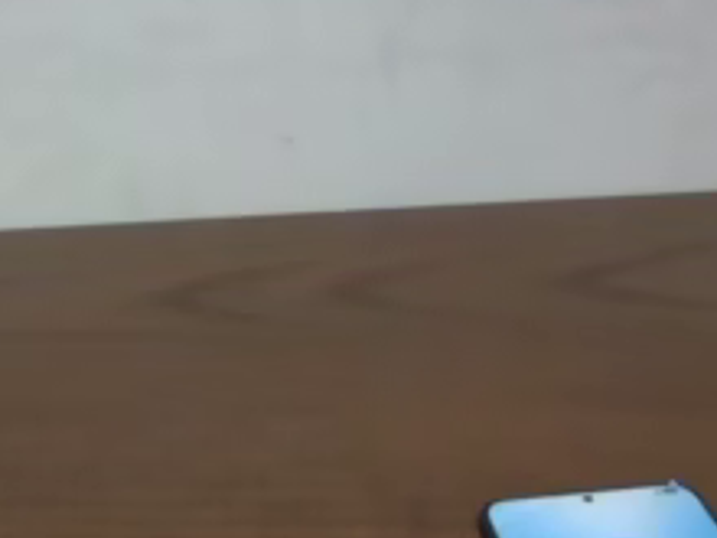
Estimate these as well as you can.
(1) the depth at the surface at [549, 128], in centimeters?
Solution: around 63.0cm
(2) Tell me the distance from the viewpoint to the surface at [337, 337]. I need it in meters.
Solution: around 0.496m
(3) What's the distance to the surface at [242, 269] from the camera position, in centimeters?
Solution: around 56.0cm
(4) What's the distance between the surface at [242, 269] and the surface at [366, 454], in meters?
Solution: around 0.176m
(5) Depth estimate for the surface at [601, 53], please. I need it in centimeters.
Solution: around 61.7cm
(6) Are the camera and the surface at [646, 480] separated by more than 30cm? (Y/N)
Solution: Y
